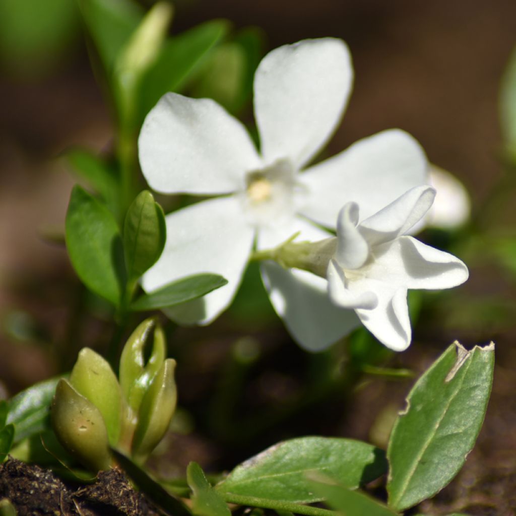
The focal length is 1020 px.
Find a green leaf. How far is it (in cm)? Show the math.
Position in the image: (300, 461)
Edges: (216, 486), (384, 455)
Apparent size = √((384 − 216)² + (486 − 455)²) = 171 px
True size ≈ 1.4 cm
Depth = focal length × true size ÷ apparent size = 1020 × 1.4 ÷ 171 = 8.4 cm
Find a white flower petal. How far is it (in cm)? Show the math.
Position in the image: (301, 98)
Edges: (271, 162), (325, 38)
Apparent size = √((325 − 271)² + (162 − 38)²) = 135 px
True size ≈ 1.3 cm
Depth = focal length × true size ÷ apparent size = 1020 × 1.3 ÷ 135 = 9.8 cm
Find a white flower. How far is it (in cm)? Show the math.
Position in the image: (270, 183)
Edges: (183, 322), (347, 51)
Apparent size = √((347 − 183)² + (322 − 51)²) = 317 px
True size ≈ 3.0 cm
Depth = focal length × true size ÷ apparent size = 1020 × 3.0 ÷ 317 = 9.7 cm
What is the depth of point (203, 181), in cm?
9.6
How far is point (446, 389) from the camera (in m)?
0.083
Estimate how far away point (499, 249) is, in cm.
12.5
